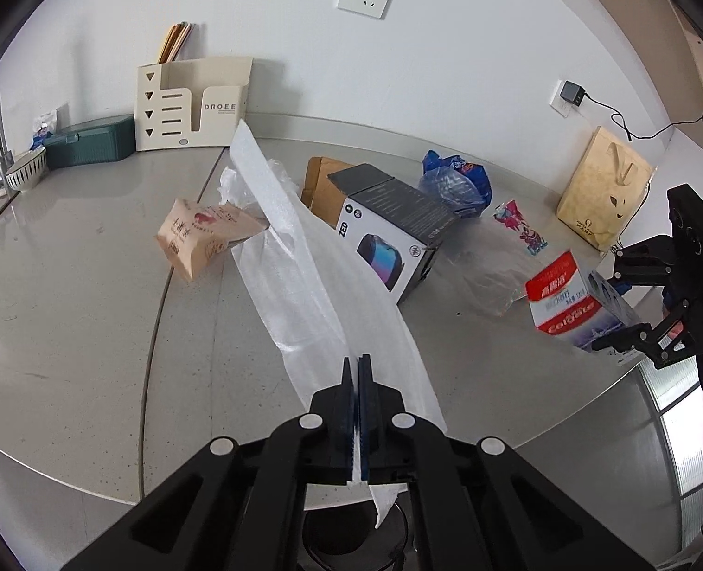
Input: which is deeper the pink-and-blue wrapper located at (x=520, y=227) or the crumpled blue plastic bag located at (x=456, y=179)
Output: The farther one is the pink-and-blue wrapper.
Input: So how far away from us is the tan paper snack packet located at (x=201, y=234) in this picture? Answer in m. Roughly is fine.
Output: The camera is 0.22 metres from the tan paper snack packet located at (x=201, y=234).
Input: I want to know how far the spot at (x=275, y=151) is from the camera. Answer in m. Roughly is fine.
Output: Maybe 0.46 metres.
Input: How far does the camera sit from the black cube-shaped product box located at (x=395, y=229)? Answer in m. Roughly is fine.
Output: The black cube-shaped product box located at (x=395, y=229) sits about 0.21 metres away.
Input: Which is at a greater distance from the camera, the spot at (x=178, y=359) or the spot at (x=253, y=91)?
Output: The spot at (x=253, y=91) is the farther one.
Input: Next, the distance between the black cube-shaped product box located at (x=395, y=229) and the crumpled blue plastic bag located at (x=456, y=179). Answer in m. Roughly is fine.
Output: About 0.16 metres, straight-line.
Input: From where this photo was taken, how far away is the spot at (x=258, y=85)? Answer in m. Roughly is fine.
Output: I'd say 0.43 metres.
